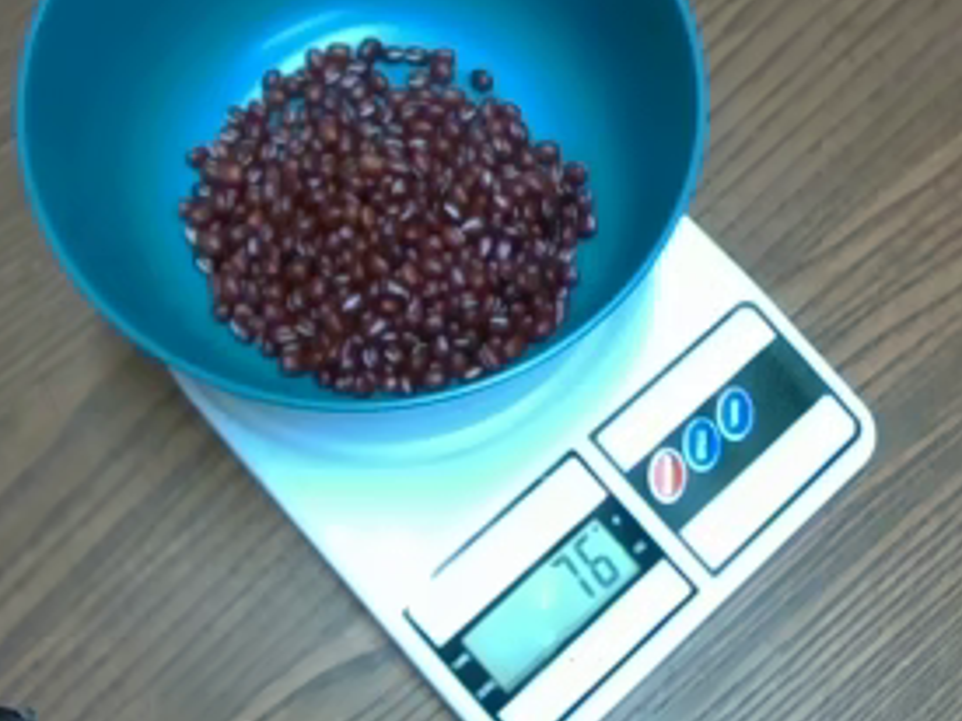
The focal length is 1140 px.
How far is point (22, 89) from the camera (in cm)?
26.6
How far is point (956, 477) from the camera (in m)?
0.37
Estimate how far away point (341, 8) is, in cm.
34.5
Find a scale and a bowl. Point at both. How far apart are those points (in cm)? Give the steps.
Scale: pixel (358, 491), depth ≈ 32.4 cm
Bowl: pixel (383, 215), depth ≈ 32.4 cm
Difference in the image plane ≈ 7.9 cm
Depth difference = 32.4 - 32.4 = 0.0 cm
Straight-line distance = √(difference in the image plane² + depth difference²) = √(7.9² + 0.0²) = 7.9 cm
